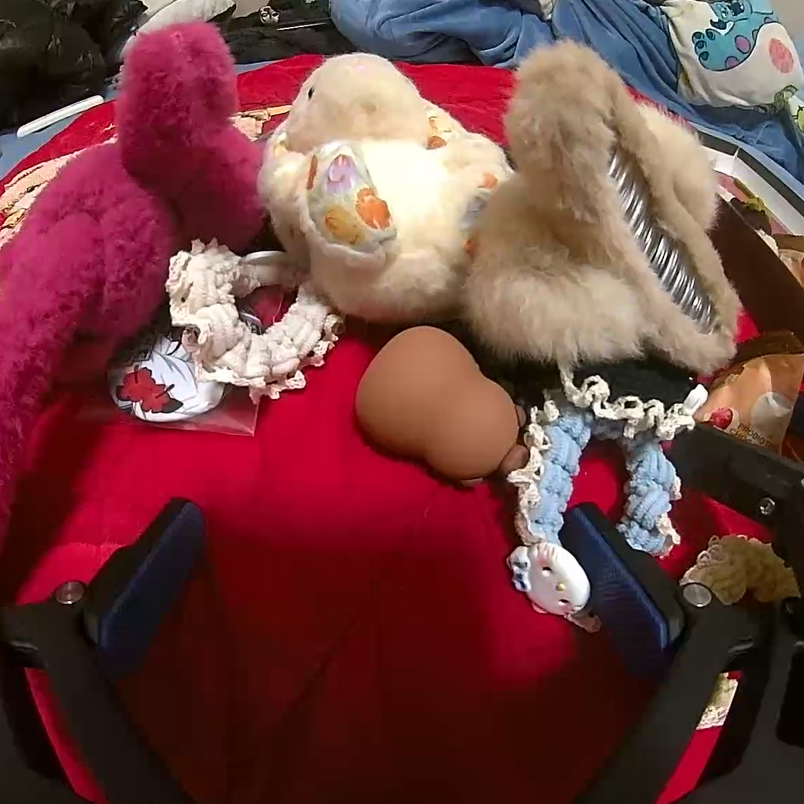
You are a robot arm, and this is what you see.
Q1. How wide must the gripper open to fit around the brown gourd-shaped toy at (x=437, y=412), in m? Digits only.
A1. 0.030

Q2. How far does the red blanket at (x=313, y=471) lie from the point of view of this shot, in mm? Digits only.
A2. 111

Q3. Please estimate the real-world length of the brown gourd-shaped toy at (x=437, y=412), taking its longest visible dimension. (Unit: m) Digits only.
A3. 0.045

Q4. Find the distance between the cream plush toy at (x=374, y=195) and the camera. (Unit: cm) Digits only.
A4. 9.9

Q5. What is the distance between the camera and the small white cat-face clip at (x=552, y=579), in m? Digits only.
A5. 0.083

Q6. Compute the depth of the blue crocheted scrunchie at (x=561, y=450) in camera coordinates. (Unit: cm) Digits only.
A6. 9.7

